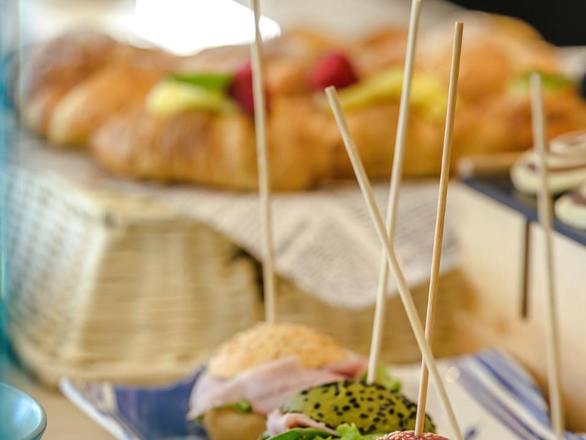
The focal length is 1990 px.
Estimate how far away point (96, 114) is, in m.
1.414
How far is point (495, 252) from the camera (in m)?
1.191
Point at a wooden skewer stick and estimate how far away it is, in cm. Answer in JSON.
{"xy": [548, 286], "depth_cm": 69.9}
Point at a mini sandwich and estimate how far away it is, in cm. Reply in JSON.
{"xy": [319, 435], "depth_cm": 88.9}
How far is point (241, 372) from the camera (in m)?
0.970
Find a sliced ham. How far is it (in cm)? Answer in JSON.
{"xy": [267, 383], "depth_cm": 95.4}
